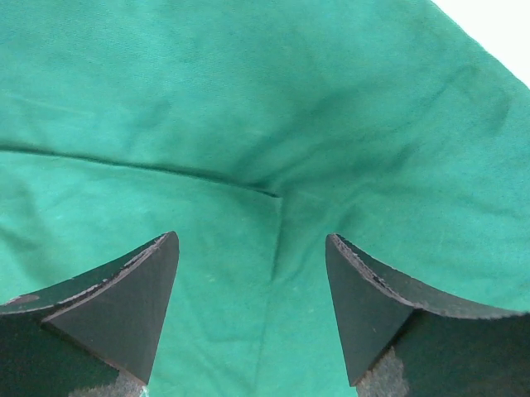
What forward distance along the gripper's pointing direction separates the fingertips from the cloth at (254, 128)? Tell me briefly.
Approximately 7.3 cm.
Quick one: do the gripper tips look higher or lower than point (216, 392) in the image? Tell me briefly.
The gripper tips are higher in the image.
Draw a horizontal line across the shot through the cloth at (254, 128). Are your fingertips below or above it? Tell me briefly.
The fingertips appear below the cloth at (254, 128) in the shot.
